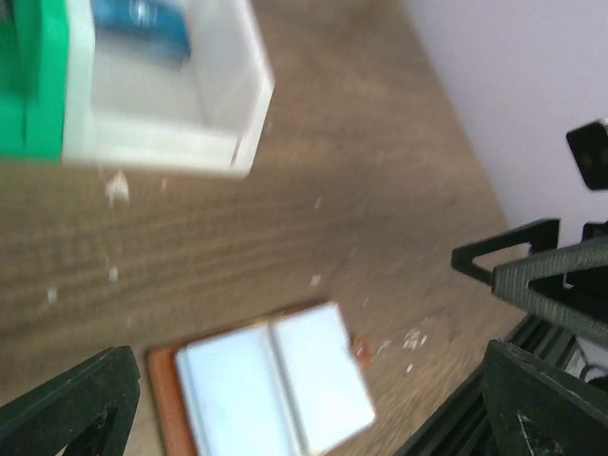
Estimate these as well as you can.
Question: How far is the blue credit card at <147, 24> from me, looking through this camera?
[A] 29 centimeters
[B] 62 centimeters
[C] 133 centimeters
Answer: A

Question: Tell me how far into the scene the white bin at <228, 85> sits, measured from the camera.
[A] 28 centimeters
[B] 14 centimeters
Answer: A

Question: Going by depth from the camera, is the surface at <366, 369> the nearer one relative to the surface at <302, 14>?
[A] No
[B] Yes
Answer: B

